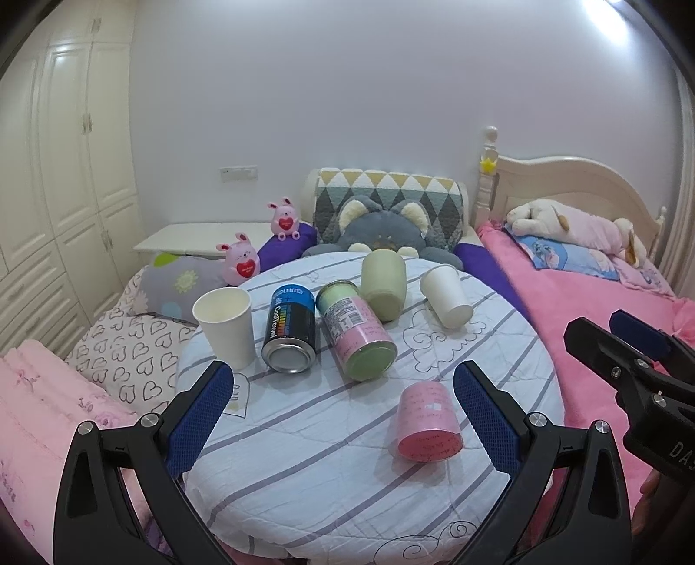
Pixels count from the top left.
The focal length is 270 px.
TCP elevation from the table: 6.5 inches
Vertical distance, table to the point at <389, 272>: 2.3 inches
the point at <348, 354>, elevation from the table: 1.8 inches
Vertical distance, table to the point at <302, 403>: 0.0 inches
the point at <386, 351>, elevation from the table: 1.6 inches
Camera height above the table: 10.4 inches
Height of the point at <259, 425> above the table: 0.0 inches
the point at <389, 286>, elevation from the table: 2.1 inches
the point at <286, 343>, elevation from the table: 2.0 inches
